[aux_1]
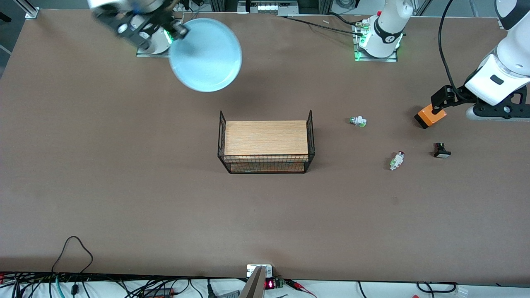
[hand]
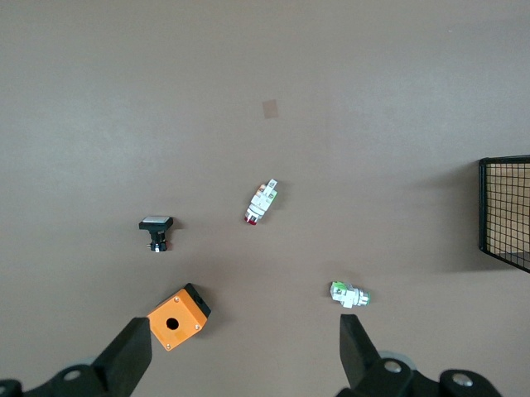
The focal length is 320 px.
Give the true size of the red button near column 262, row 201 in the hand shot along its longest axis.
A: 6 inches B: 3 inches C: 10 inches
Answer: B
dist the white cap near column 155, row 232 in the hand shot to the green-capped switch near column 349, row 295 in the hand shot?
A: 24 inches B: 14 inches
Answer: B
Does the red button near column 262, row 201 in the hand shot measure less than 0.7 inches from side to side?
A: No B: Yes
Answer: A
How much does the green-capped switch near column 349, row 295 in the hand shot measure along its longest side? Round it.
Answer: 3 inches
